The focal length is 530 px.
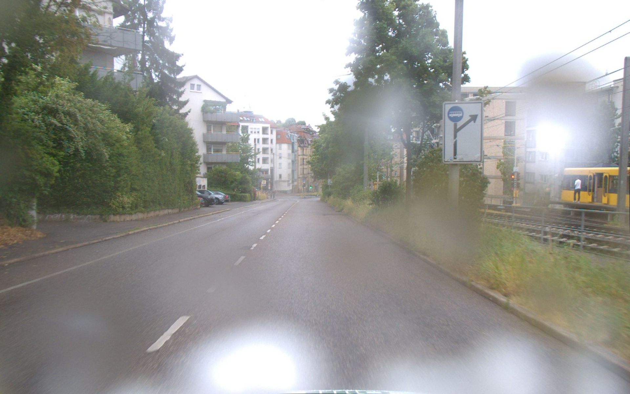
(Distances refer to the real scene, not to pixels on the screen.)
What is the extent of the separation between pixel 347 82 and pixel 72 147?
11.4 metres

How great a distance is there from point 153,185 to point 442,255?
811 inches

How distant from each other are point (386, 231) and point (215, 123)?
62319mm

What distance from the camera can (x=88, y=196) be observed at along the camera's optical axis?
2273 cm

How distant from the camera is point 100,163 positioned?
23.0m

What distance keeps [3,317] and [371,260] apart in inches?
298

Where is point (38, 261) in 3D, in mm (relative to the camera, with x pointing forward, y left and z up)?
(11998, 6379, -1463)

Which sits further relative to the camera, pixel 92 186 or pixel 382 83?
pixel 92 186

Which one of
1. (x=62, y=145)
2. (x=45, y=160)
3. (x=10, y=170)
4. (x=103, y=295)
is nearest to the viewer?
(x=103, y=295)

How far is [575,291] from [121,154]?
71.6 feet

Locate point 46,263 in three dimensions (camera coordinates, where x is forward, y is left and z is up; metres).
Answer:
(11.24, 5.80, -1.41)

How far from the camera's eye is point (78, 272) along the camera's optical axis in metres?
10.0

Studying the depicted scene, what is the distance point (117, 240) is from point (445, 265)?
11.0 meters

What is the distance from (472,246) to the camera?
33.0 feet

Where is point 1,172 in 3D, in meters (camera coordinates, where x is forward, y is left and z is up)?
(16.55, 9.94, 0.63)

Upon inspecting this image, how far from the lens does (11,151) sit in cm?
1653

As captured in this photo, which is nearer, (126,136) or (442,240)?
(442,240)

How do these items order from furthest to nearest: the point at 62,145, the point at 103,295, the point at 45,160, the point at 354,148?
1. the point at 354,148
2. the point at 62,145
3. the point at 45,160
4. the point at 103,295

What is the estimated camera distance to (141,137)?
26611 millimetres

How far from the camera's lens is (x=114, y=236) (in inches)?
685

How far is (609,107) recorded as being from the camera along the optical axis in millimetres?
47717

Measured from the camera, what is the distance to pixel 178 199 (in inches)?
1338

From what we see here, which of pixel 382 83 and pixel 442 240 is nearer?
pixel 442 240
